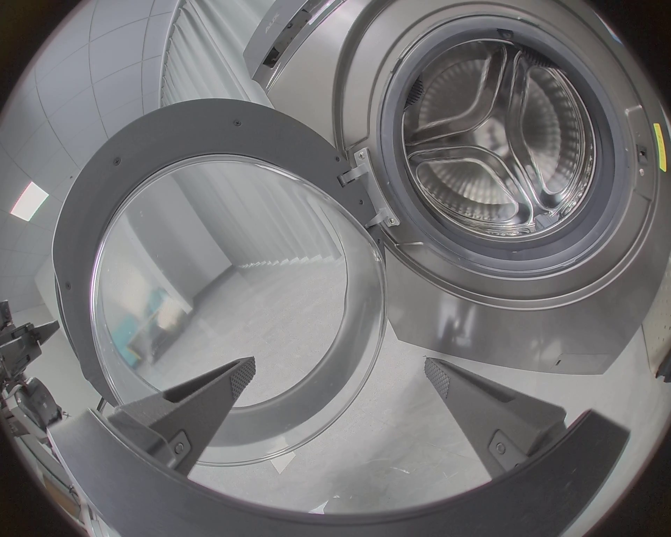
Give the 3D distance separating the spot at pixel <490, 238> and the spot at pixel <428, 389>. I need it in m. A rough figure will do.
0.39

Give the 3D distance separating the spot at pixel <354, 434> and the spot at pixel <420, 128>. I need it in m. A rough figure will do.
0.81

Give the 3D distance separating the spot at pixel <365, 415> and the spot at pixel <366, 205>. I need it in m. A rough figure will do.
0.51

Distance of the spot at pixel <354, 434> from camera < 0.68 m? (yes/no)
yes

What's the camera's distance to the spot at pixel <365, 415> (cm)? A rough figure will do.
40

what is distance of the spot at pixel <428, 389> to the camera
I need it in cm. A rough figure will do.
38

